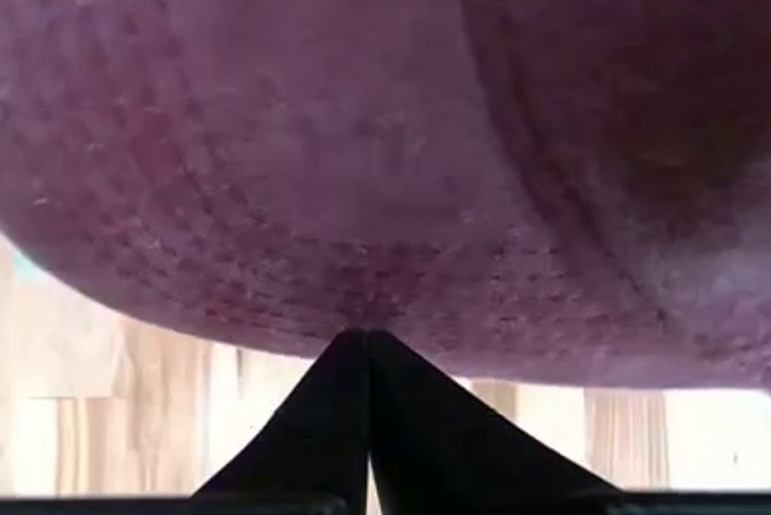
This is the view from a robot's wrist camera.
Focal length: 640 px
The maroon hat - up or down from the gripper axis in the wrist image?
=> up
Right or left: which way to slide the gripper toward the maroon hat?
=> right
